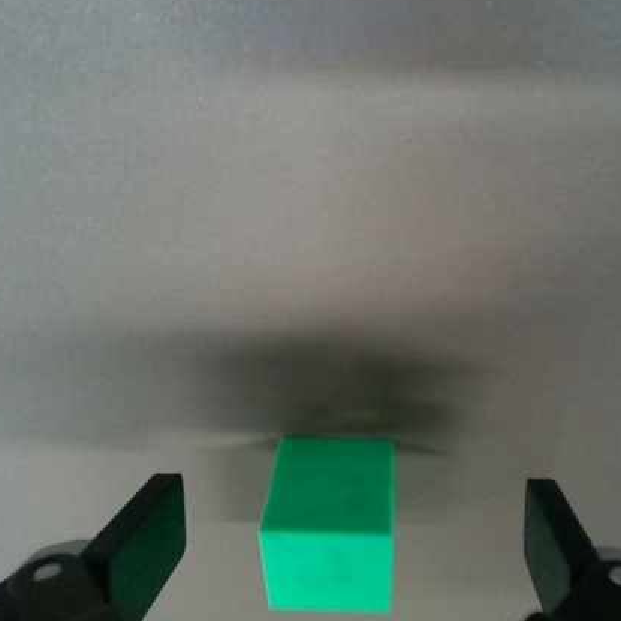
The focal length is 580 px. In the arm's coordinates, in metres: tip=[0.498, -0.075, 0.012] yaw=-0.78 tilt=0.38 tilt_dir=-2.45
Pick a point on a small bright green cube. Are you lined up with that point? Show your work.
Small bright green cube: at (325, 534)
Going straight down, the gripper lands at: (355, 514)
Offset right in the picture ≈ -0.006 m
Offset up in the picture ≈ 0.009 m, ignoring height (the point only appears below the landing spot because of the viewpoint)
Picture right, in the arm's axes = (cos(yaw), sin(yaw)) = (cos(-0.78), sin(-0.78)) = (0.711, -0.703)
Picture up, in the arm's axes = (-sin(yaw), cos(yaw)) = (0.703, 0.711)
Move = offset right * picture right + offset up * picture up = -0.006 * (0.711, -0.703) + 0.009 * (0.703, 0.711) = (0.002, 0.011) m
Target = tip + move = (0.498, -0.075) + (0.002, 0.011) = (0.500, -0.064) m
Length of the move = sqrt(0.002^2 + 0.011^2) = 0.011 m
Lined up (within 0.02 m)? 0.011 < 0.02, so yes
